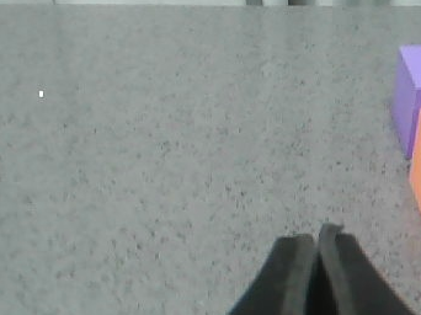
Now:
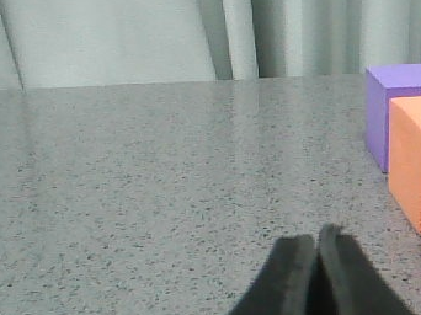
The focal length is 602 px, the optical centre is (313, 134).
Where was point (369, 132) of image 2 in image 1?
[396, 108]
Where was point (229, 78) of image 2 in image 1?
[258, 2]
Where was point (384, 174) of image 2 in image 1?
[407, 160]
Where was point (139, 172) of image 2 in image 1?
[177, 138]
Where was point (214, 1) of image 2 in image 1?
out of view
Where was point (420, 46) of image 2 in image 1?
out of view
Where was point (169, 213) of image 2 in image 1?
[207, 196]
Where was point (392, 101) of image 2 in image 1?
out of view
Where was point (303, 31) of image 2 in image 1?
out of view
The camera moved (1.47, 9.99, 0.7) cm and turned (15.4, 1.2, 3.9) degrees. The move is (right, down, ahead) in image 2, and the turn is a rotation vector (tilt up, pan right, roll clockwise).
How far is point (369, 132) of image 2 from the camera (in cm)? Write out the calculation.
In image 1: (396, 108)
Lens distortion: small
Corrected for the turn = (396, 108) rotated by (-15.4, -1.2, -3.9) degrees = (389, 267)
Parallax in y = 267 - 132 = 135 px
Pixels from centre = 267 - 134 = 133 px
Depth = (focal length * move down - pixels from centre * move ahead) / parallax = (602 * 9.99 - 133 * 0.7) / 135 = (6013.98 - 93.1) / 135 = 5920.88 / 135 = 43.9 cm
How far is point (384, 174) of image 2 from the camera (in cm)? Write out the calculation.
In image 1: (407, 160)
Lens distortion: small
Corrected for the turn = (407, 160) rotated by (-15.4, -1.2, -3.9) degrees = (406, 321)
Parallax in y = 321 - 174 = 147 px
Pixels from centre = 321 - 134 = 187 px
Depth = (focal length * move down - pixels from centre * move ahead) / parallax = (602 * 9.99 - 187 * 0.7) / 147 = (6013.98 - 130.9) / 147 = 5883.08 / 147 = 40.0 cm
